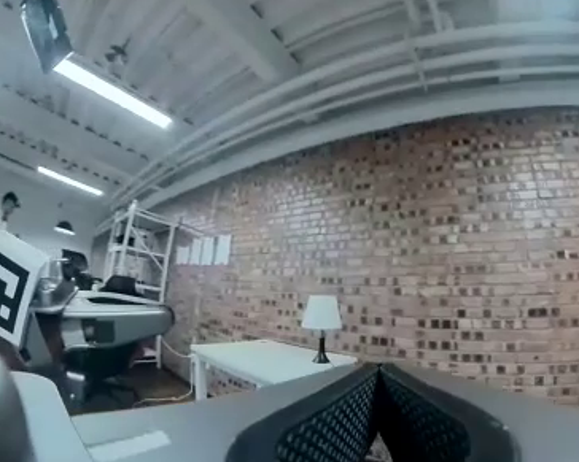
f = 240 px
[INFO] camera range to pixel [578, 142] (inches): 29.2
[INFO] pixel [554, 62] depth (from camera) (inches): 32.6
[INFO] 3D dist pixel [314, 340] to pixel [578, 142] (inches): 88.2
[INFO] pixel [466, 62] to pixel [161, 343] dist (inches): 167.2
